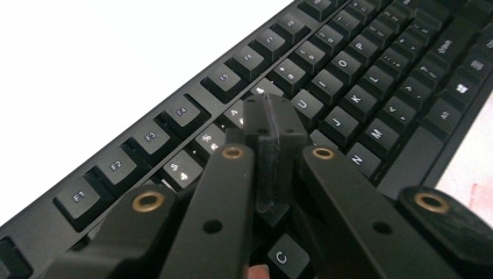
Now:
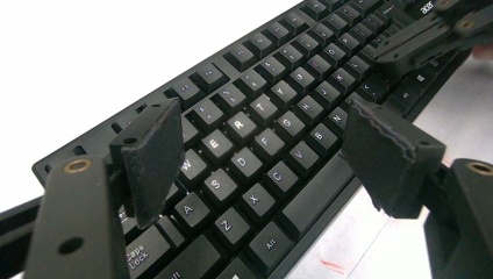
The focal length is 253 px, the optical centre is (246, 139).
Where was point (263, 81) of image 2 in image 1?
hidden
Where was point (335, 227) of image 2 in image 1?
out of view
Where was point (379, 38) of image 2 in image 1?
[403, 38]
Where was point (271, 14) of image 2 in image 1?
[262, 15]
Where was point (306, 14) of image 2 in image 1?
[306, 13]
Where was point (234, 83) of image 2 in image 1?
[216, 121]
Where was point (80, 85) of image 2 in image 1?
[22, 135]
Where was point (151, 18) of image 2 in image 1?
[113, 34]
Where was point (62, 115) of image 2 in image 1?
out of view
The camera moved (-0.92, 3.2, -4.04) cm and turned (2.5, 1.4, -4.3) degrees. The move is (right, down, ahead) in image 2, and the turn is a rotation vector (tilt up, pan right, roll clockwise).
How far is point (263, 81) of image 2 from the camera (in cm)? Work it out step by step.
In image 1: hidden, so can't triangulate
Depth by eye ≈ 16.4 cm
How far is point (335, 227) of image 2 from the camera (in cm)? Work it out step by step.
In image 1: out of view, so can't triangulate
Depth by eye ≈ 14.8 cm
